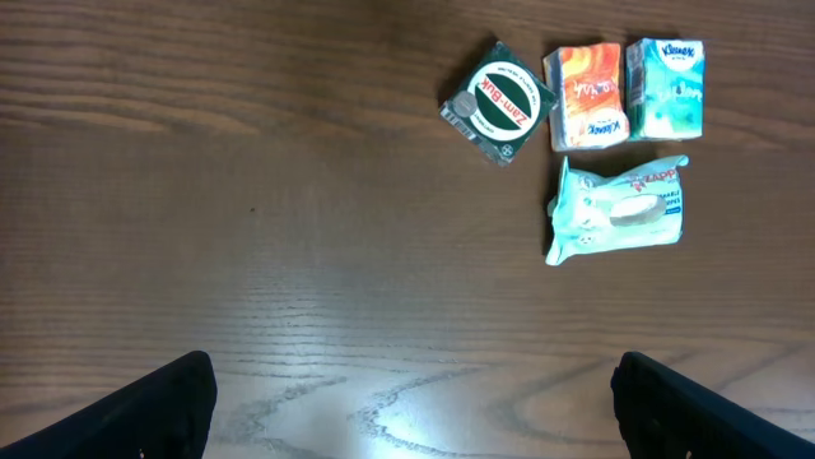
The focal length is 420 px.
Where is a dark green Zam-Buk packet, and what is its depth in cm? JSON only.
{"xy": [502, 102], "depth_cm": 29.7}
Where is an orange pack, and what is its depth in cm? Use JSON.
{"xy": [590, 121], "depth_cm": 30.0}
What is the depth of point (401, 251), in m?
0.317
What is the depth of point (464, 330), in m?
0.328
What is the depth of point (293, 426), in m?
0.312
